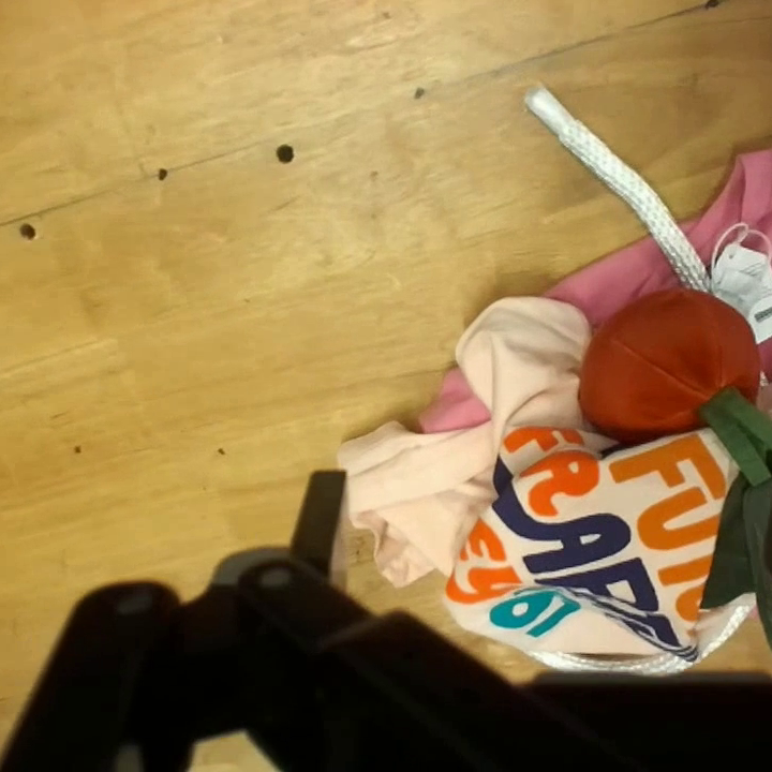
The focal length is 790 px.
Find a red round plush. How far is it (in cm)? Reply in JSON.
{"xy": [673, 346], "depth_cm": 34.2}
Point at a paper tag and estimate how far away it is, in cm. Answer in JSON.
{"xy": [745, 285], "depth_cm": 39.2}
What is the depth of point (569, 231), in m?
0.414
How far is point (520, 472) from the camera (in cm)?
37.5
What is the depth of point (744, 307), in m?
0.392
